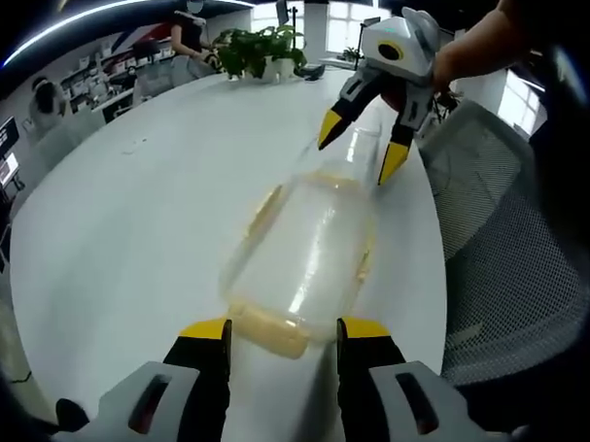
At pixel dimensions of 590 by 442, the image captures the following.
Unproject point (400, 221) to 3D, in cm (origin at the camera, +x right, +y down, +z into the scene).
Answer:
(12.5, 0.1, 22.2)

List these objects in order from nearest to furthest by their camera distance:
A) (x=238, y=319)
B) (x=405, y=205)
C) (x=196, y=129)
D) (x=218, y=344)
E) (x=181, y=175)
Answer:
(x=218, y=344) → (x=238, y=319) → (x=405, y=205) → (x=181, y=175) → (x=196, y=129)

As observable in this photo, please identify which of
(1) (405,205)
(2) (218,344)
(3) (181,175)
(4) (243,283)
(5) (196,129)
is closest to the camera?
(2) (218,344)

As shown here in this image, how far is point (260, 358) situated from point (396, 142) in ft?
0.781

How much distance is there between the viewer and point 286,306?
15.6cm

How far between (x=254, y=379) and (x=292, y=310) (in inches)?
2.53

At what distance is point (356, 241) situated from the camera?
0.201m

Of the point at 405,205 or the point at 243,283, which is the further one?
the point at 405,205

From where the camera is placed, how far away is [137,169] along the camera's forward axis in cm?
28.8

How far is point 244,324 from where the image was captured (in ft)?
0.467

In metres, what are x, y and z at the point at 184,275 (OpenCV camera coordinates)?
(-0.103, 0.050, 0.167)

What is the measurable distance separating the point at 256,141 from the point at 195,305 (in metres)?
0.281

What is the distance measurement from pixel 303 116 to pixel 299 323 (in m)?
0.428

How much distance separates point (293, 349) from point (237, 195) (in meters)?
0.179

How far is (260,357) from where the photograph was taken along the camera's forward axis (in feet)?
0.415

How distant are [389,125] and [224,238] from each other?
18.32 inches

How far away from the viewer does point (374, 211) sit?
231 millimetres

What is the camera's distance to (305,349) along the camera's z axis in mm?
133

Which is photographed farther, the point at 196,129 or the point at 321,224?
the point at 196,129

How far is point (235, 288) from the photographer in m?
0.164

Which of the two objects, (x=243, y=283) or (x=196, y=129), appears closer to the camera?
(x=243, y=283)

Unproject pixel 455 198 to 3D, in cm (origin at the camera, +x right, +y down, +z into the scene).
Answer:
(25.5, -3.6, 25.3)

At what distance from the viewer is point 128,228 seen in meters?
0.199
